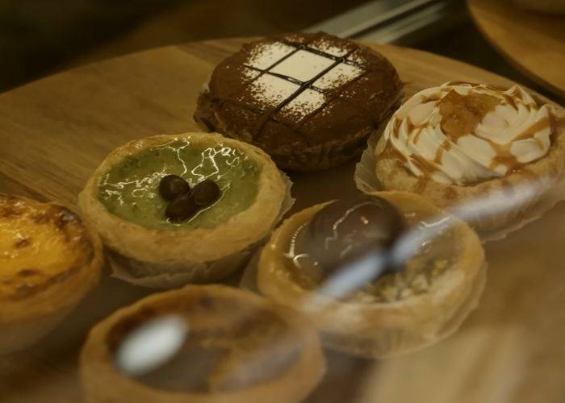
**Question:** Which is nearer to us in this shot, the chocolate pastry at column 301, row 97 or the chestnut cream pastry at column 375, row 271?
**Answer:** the chestnut cream pastry

**Question:** Judge whether the green matcha tart at column 183, row 207 lies more than 200 mm away from the camera. Write 1 for yes and 0 for no.
**Answer:** 1

**Question:** What's the z-distance of the spot at column 454, row 342 from the camera?
**Answer:** 397 mm

**Question:** Let me know the depth of the spot at column 10, row 176.
**Answer:** 484 mm

**Question:** Find the depth of the flaky pastry crust at column 382, row 316.
**Answer:** 389 mm

**Question:** How far back is the spot at column 149, row 149 relative to the spot at column 60, row 303, as seen by the camera?
**Answer:** 66 mm

